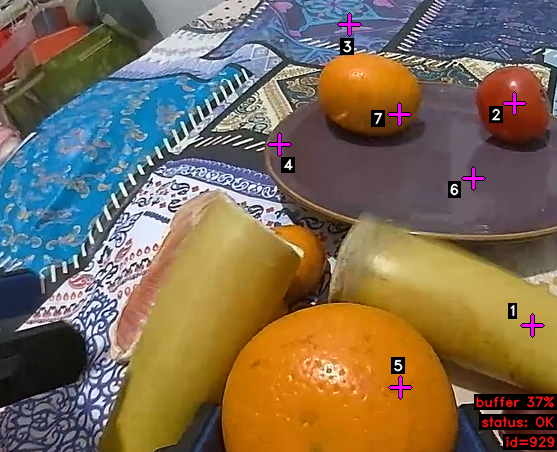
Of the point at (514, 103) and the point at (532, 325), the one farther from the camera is the point at (514, 103).
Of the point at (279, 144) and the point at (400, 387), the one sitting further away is the point at (279, 144).
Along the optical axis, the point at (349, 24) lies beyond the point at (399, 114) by 18 cm.
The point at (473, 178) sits 20 cm from the camera.
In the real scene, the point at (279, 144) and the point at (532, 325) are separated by 17 cm, point to point.
